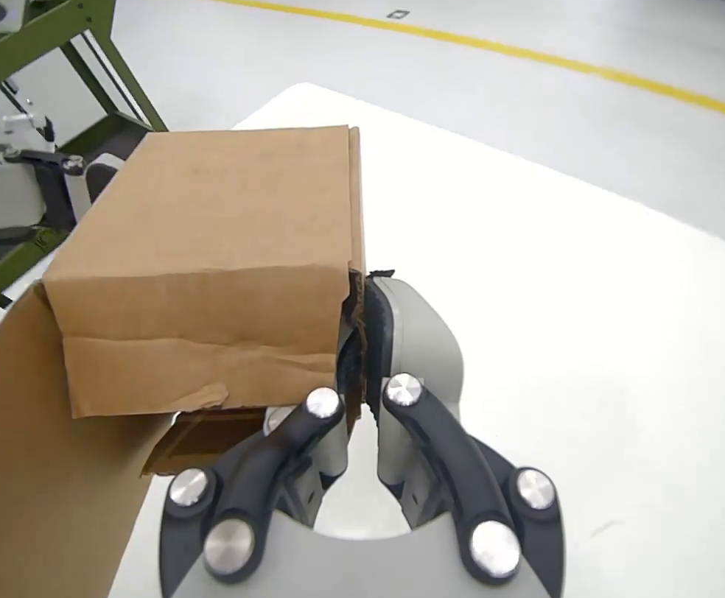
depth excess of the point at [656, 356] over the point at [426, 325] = 7.1in
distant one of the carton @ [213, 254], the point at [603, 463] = The point at [603, 463]
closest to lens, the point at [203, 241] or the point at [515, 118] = The point at [203, 241]
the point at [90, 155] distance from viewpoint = 39.0in
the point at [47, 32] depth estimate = 24.0in
